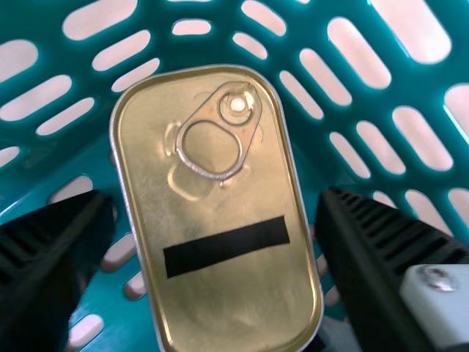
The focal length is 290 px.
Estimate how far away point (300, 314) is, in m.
0.100
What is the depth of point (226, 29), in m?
0.110
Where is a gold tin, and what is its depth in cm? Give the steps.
Location: (219, 292)
Edge pixels: (134, 234), (301, 197)
Apparent size = √((301 − 134)² + (234 − 197)²) = 171 px
Real size ≈ 5.8 cm
Distance from the camera = focal length × real size / apparent size = 290 × 5.8 / 171 = 9.8 cm
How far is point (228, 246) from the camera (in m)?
0.097
